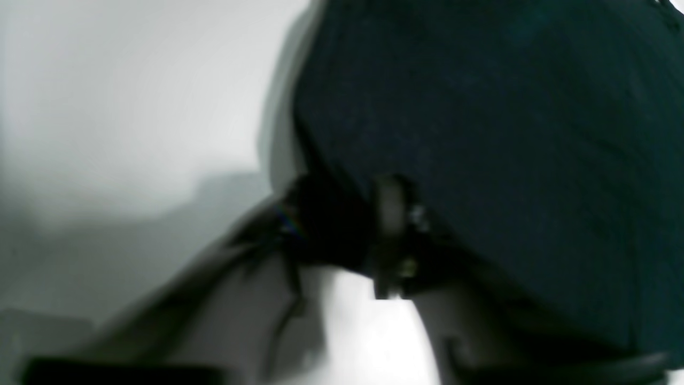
<question>distance camera the surface at (175, 229)
Give it in mm.</question>
<answer>101 mm.</answer>
<question>I want to know how far the surface at (152, 67) is from the surface at (109, 131). Give it in mm.</question>
<answer>29 mm.</answer>
<question>Give me the depth of the surface at (185, 171). Give it in mm.</question>
<answer>105 mm.</answer>
<question>Give me the depth of the surface at (124, 150). Give it in mm.</question>
<answer>100 mm.</answer>
